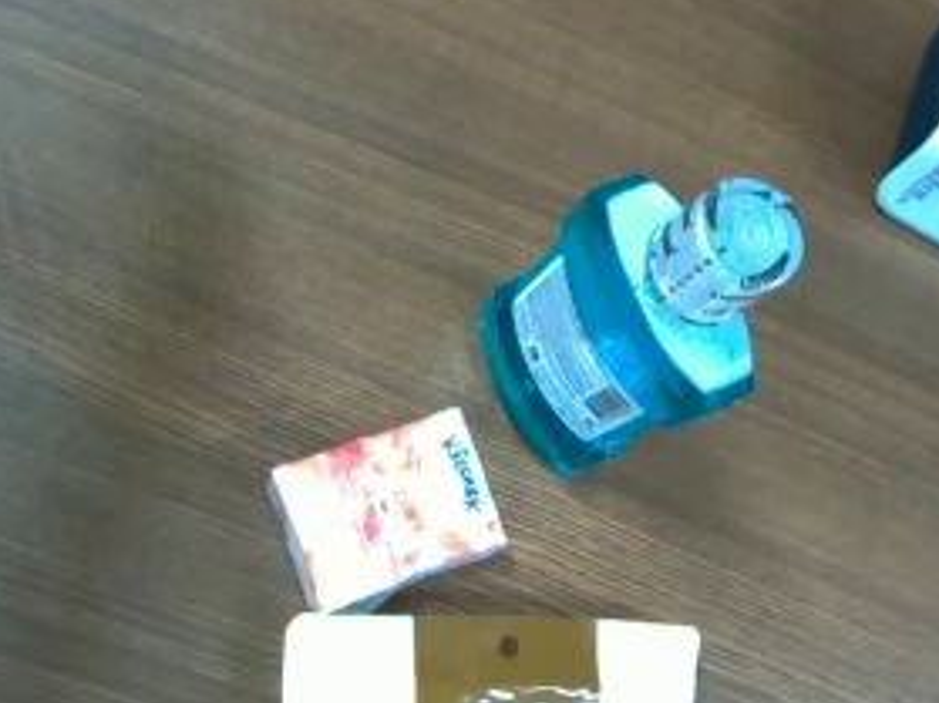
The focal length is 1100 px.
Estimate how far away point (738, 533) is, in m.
0.444
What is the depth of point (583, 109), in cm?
48.6
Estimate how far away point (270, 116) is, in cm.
44.5
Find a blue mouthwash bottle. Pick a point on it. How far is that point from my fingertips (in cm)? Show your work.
Where the fingertips would meet: pixel (455, 700), depth ≈ 9.5 cm
Blue mouthwash bottle: pixel (610, 327), depth ≈ 32.4 cm
Forward = object depth − fingertip depth = 32.4 − 9.5 = 22.9 cm
Right of the fingertips ≈ 4.4 cm
Down from the fingertips ≈ -3.0 cm
Straight-line distance = √(forward² + right² + down²) = √(22.9² + 4.4² + (-3.0)²) = 23.5 cm
